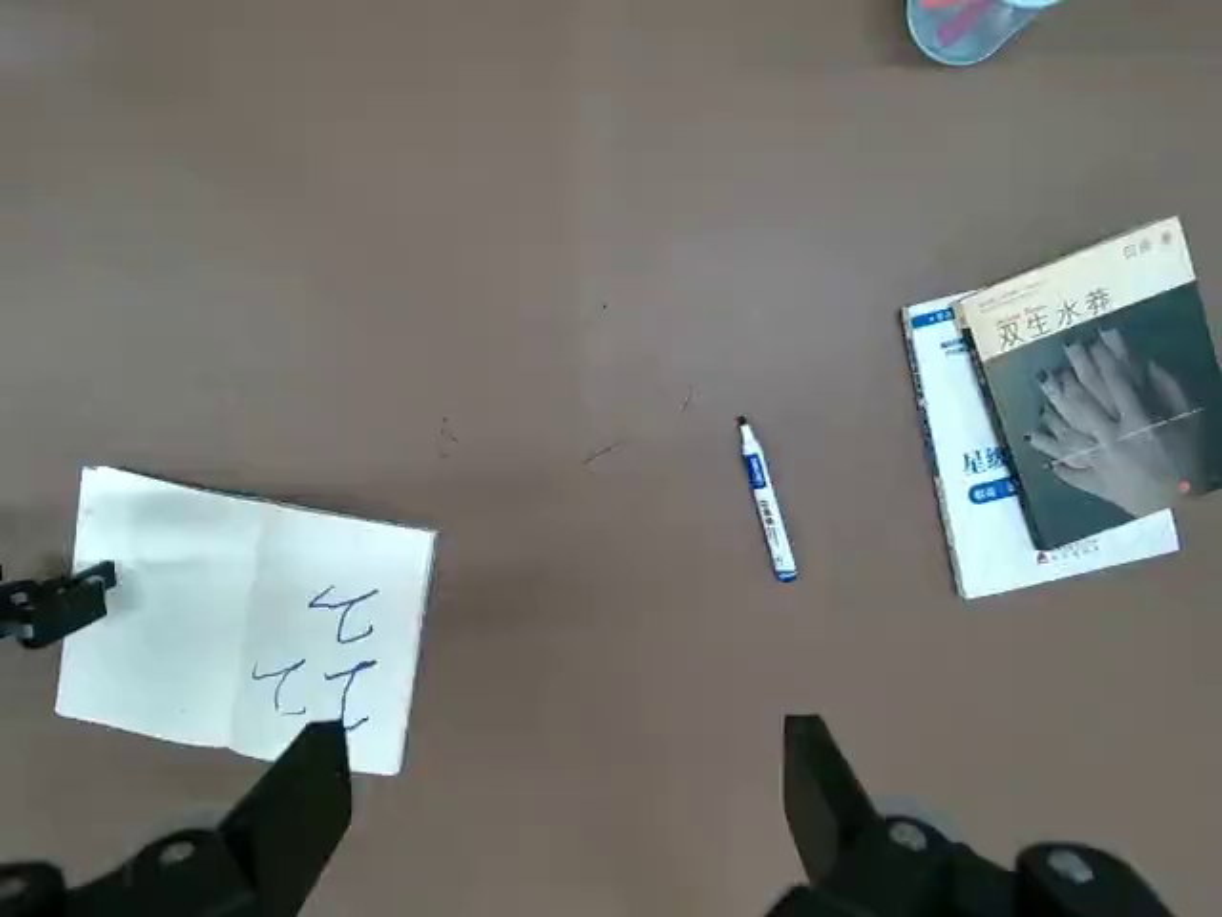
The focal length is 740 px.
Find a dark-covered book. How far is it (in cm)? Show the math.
Position in the image: (1093, 348)
Opposite edges: (1064, 258), (1151, 511)
Size in pixels = √((1151 - 1064)² + (511 - 258)²) = 268 px
True size ≈ 20.7 cm
Depth = focal length · true size / size in pixels = 740 · 20.7 / 268 = 57.2 cm
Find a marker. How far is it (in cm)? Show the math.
Position in the image: (753, 453)
Opposite edges: (742, 416), (789, 582)
Size in pixels = √((789 - 742)² + (582 - 416)²) = 173 px
True size ≈ 13.7 cm
Depth = focal length · true size / size in pixels = 740 · 13.7 / 173 = 58.6 cm
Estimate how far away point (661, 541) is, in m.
0.599
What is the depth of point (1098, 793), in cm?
61.5
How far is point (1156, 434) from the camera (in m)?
0.556
